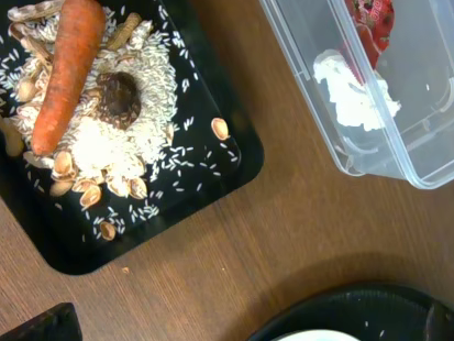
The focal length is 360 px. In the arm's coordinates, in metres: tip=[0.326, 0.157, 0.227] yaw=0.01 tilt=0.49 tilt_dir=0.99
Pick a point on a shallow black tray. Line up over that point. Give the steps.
Shallow black tray: pixel (58, 227)
Spot straight below the gripper: (182, 219)
Error right in the image ≈ -0.099 m
Error up in the image ≈ -0.006 m
Image right, in the arm's axes = (cos(yaw), sin(yaw)) = (cos(0.01), sin(0.01)) = (1.000, 0.010)
Image up, in the arm's axes = (-sin(yaw), cos(yaw)) = (-0.010, 1.000)
Move = error right × image right + error up × image up = -0.099 × (1.000, 0.010) + (-0.006) × (-0.010, 1.000) = (-0.099, -0.007) m
Target = tip + move = (0.326, 0.157) + (-0.099, -0.007) = (0.227, 0.150) m
Length of the move = √((-0.099)² + (-0.007)²) = 0.099 m
Lined up before the move (within 0.02 m)? 0.099 ≥ 0.02, so no
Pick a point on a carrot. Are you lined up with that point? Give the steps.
Carrot: pixel (82, 19)
Spot straight below the gripper: (182, 219)
Error right in the image ≈ -0.073 m
Error up in the image ≈ 0.151 m
Image right, in the arm's axes = (cos(yaw), sin(yaw)) = (cos(0.01), sin(0.01)) = (1.000, 0.010)
Image up, in the arm's axes = (-sin(yaw), cos(yaw)) = (-0.010, 1.000)
Move = error right × image right + error up × image up = -0.073 × (1.000, 0.010) + 0.151 × (-0.010, 1.000) = (-0.075, 0.150) m
Target = tip + move = (0.326, 0.157) + (-0.075, 0.150) = (0.251, 0.307) m
Length of the move = √((-0.075)² + 0.150²) = 0.168 m
Lined up (within 0.02 m)? 0.168 ≥ 0.02, so no
